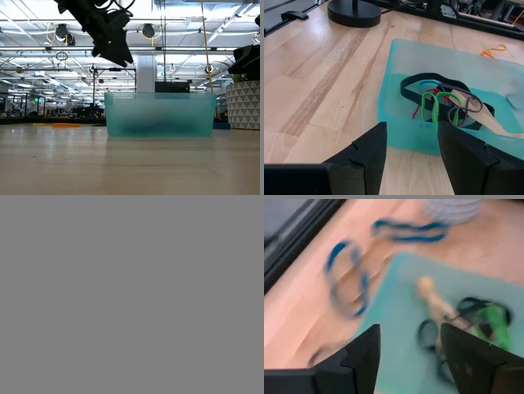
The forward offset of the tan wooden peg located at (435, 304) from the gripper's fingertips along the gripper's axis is 14.2 cm.
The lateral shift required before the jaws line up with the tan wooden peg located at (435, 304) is 5.2 cm to the right.
